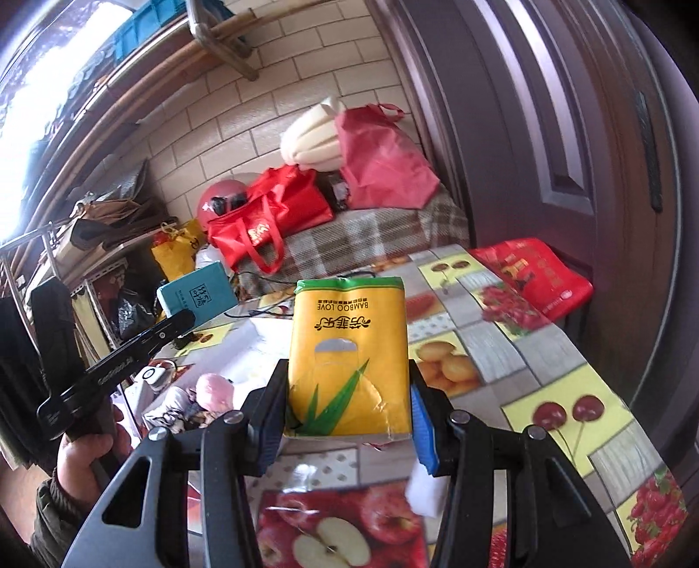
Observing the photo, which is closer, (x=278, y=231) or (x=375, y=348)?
(x=375, y=348)

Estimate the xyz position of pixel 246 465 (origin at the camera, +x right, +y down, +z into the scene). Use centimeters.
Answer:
(-2.9, 4.8, 6.2)

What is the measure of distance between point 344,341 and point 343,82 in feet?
3.713

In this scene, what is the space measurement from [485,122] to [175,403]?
95.5 cm

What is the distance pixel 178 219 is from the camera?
1067 mm

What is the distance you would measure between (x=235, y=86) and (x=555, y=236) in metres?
1.293

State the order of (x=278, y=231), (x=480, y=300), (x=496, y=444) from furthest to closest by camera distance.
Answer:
1. (x=278, y=231)
2. (x=480, y=300)
3. (x=496, y=444)

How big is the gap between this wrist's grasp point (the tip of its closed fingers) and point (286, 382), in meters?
0.039

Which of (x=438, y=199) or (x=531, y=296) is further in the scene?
(x=438, y=199)

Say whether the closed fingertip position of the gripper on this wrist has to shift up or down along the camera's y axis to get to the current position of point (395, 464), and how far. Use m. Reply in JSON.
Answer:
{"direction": "down", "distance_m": 0.123}

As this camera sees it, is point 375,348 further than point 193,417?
No

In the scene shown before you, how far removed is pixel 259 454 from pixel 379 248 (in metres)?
0.721

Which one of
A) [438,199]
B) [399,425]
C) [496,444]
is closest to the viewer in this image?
[496,444]

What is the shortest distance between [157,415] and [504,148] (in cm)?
99.8

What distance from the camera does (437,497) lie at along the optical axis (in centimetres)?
15.5

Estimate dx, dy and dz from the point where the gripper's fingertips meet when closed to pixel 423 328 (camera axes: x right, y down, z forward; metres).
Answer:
(0.114, 0.012, 0.265)

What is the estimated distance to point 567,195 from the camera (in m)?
0.434

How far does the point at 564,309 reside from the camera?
434mm

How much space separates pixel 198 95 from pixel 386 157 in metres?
0.953

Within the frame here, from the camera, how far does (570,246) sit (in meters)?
0.477

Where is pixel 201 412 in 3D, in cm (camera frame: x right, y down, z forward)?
(-20.6, 16.4, 31.6)

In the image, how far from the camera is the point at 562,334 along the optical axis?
0.259 meters

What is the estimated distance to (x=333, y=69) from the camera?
2.622ft

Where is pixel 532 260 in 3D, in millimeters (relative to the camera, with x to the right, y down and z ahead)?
(485, -95, 583)

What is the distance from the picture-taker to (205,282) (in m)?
0.234

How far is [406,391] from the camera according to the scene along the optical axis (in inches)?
3.72

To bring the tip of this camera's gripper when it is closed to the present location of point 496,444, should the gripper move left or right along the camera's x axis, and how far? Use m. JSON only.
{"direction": "right", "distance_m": 0.045}
